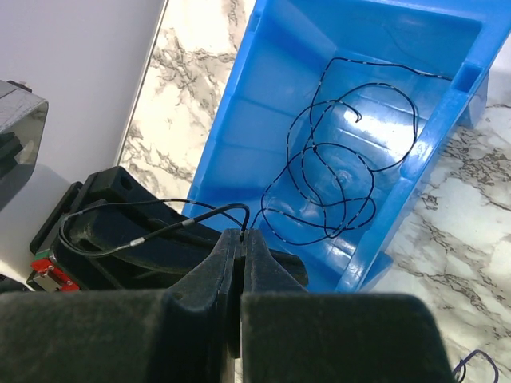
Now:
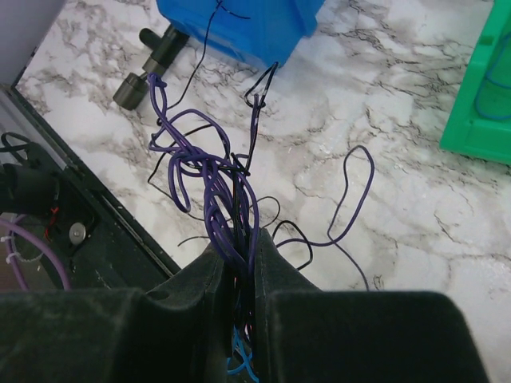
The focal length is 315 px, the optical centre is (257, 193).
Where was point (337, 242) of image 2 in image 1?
out of view
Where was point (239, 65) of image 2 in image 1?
hidden
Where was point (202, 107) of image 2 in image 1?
hidden
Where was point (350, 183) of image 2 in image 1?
out of view
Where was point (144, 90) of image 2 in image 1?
hidden
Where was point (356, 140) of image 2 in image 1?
out of view
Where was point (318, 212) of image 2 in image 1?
out of view
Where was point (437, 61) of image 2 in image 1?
out of view
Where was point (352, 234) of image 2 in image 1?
out of view
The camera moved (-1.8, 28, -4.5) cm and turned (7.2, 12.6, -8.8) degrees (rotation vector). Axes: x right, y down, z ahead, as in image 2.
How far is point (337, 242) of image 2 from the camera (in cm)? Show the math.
In image 1: out of view, so can't triangulate
Depth ≈ 28.5 cm
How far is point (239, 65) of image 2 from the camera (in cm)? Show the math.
In image 1: hidden, so can't triangulate
Depth ≈ 35.8 cm
